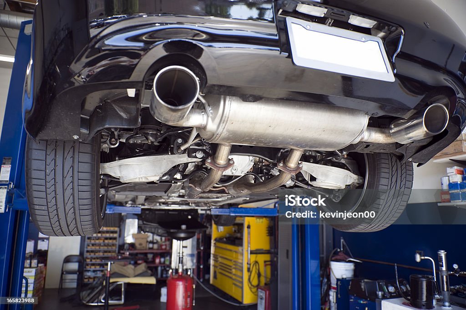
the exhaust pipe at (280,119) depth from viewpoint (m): 1.45
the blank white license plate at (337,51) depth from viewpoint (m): 1.39
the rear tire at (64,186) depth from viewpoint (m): 1.68
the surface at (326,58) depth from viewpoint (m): 1.37
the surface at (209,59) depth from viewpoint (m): 1.33
